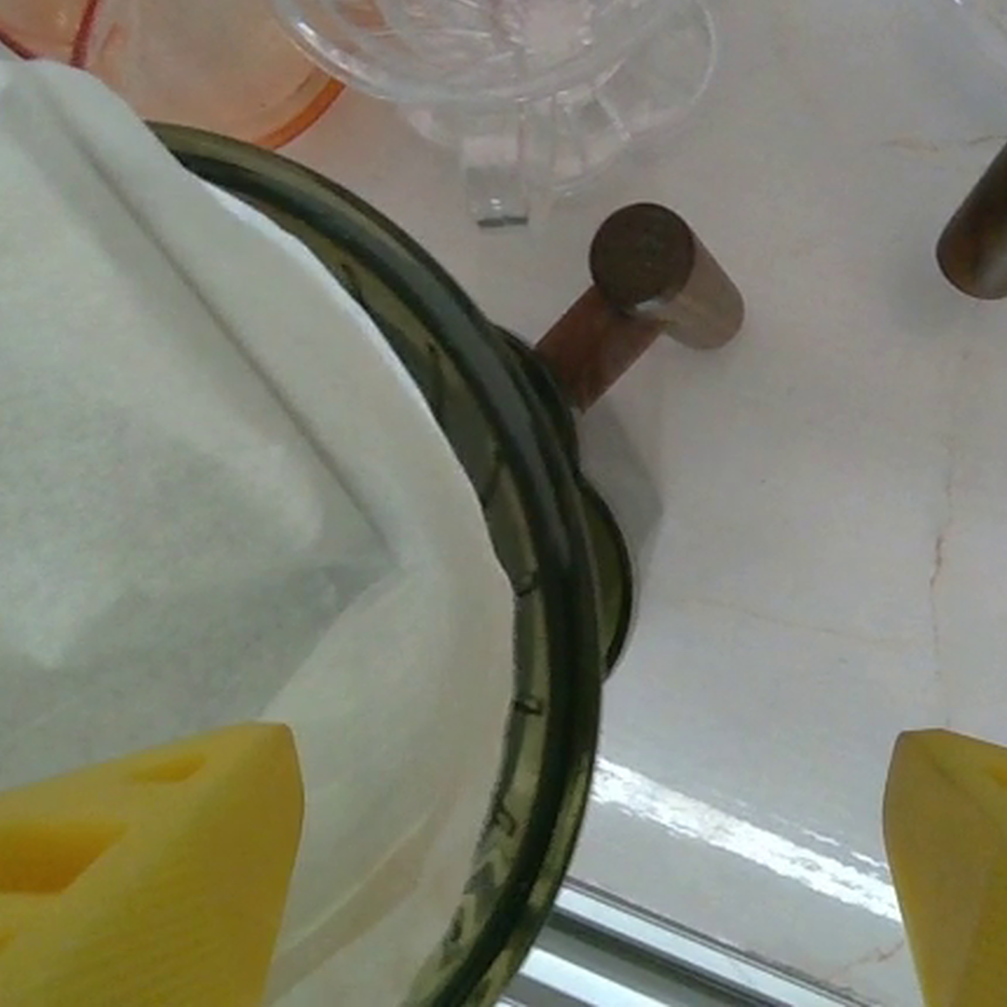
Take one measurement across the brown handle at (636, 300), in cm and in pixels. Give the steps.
True size ≈ 3.8 cm
Endpoints: (548, 363), (707, 251)
Apparent size = √((707 - 548)² + (363 - 251)²) = 194 px
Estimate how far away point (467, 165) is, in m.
0.19
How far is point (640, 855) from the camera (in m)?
0.25
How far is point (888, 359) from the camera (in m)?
0.24
